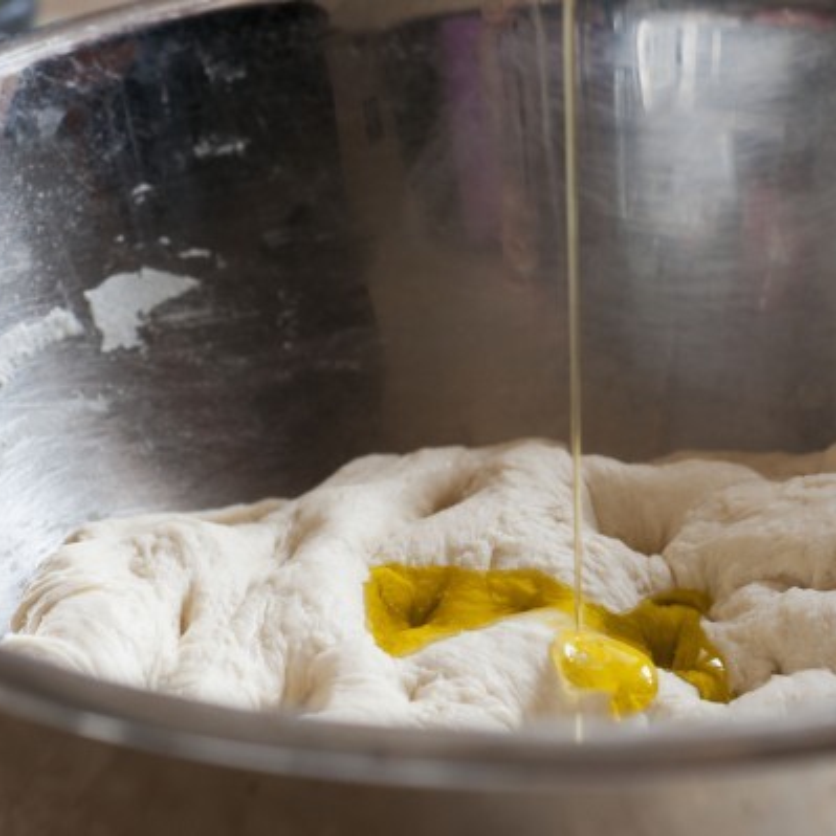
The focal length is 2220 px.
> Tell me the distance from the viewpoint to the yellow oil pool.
46.4 cm
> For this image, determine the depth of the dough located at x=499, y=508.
51.4 cm
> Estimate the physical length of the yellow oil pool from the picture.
8.2 cm
